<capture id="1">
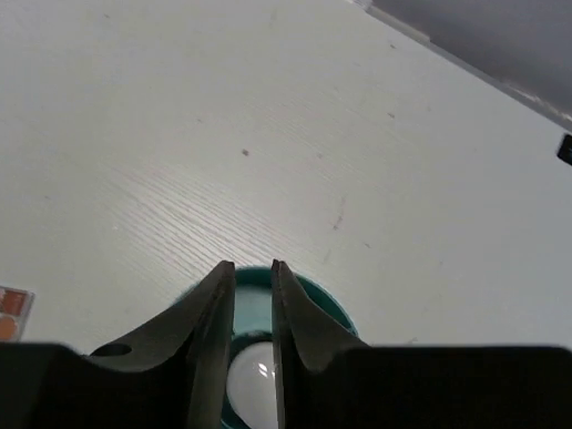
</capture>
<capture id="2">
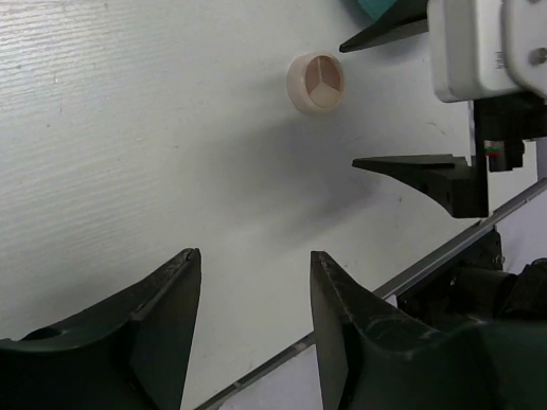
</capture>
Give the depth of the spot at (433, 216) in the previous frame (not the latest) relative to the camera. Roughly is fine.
0.43 metres
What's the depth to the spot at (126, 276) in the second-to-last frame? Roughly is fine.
0.38 metres
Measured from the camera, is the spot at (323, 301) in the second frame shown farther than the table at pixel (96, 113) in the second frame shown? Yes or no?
No
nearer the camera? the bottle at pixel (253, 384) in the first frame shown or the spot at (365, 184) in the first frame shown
The bottle at pixel (253, 384) in the first frame shown
